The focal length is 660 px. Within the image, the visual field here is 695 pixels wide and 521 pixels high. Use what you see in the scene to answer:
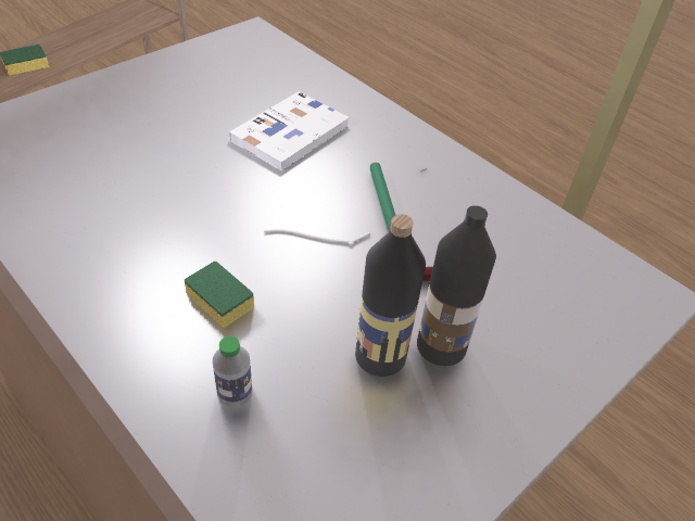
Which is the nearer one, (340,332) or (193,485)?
(193,485)

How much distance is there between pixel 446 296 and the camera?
3.308 ft

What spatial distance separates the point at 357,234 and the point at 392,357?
34.3 centimetres

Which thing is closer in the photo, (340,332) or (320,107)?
(340,332)

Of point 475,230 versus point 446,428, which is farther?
point 446,428

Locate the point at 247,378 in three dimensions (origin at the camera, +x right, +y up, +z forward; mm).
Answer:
(-153, -180, 1016)

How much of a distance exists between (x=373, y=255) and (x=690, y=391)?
178.6 centimetres

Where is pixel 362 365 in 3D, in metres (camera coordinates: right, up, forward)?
(0.025, -0.175, 1.109)

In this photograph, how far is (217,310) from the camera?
1.13 metres

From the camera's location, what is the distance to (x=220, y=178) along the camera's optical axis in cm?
143.4

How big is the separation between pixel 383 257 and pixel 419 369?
27.3cm

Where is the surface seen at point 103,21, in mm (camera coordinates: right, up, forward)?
(-721, 708, 1970)

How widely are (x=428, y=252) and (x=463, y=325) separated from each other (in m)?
0.29

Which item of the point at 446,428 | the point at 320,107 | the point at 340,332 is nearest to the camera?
the point at 446,428

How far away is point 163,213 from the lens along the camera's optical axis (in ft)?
4.42

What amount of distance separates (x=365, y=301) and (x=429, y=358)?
19.6 centimetres

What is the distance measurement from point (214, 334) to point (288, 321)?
0.424ft

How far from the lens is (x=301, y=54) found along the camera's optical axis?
1817 millimetres

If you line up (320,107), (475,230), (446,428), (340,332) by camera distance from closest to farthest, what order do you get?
(475,230), (446,428), (340,332), (320,107)

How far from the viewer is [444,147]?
5.124 feet

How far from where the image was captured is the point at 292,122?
1.55 meters

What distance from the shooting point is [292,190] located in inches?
55.95

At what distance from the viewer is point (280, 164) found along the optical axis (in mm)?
1455
